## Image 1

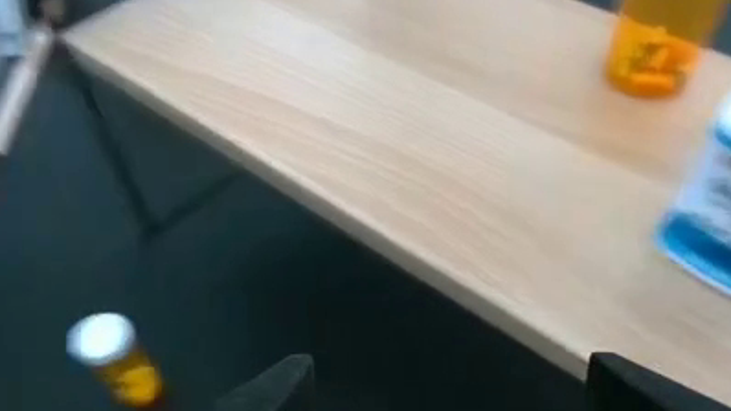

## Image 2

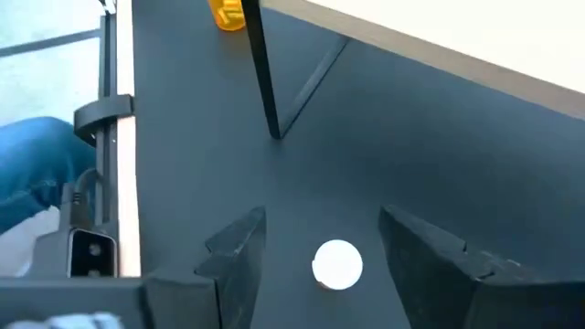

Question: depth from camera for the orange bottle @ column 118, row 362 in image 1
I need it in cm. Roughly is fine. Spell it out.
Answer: Thirty centimetres

